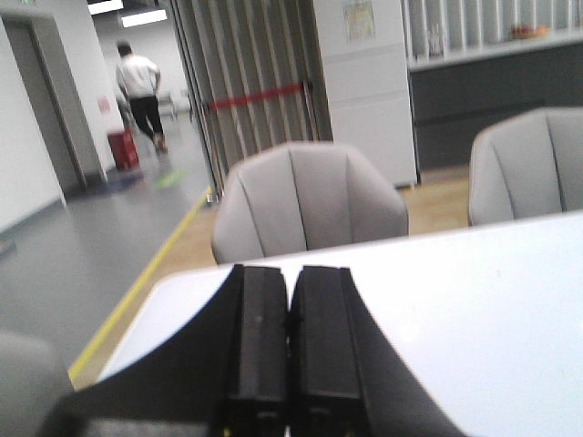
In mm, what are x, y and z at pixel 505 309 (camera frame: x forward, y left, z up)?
(642, -303, -159)

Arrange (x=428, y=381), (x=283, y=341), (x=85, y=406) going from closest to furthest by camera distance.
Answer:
1. (x=85, y=406)
2. (x=283, y=341)
3. (x=428, y=381)

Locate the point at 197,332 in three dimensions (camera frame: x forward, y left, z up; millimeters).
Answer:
(83, 18, -25)

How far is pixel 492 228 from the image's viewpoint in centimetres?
89.5

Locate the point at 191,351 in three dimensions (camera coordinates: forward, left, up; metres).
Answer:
(0.077, 0.017, -0.026)

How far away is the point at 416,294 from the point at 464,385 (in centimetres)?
20.7

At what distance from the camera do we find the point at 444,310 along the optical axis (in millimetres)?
666

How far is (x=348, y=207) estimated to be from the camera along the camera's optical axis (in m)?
1.170

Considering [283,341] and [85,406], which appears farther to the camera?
[283,341]

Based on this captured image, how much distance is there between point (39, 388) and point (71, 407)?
77.7 cm

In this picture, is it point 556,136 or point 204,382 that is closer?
point 204,382

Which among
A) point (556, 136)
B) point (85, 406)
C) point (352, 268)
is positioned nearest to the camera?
point (85, 406)

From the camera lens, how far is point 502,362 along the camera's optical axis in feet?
1.795

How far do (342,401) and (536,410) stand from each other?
1.672 feet

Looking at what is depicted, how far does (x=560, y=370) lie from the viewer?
1.699ft

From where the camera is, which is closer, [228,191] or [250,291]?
[250,291]

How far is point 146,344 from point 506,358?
0.510 metres

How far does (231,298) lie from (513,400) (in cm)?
50.9

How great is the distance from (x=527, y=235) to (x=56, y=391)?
2.827 ft

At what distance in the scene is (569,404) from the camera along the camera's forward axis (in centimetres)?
47.1

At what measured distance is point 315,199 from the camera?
119.5cm

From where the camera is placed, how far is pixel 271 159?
121.1cm

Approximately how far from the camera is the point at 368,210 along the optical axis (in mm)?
1133
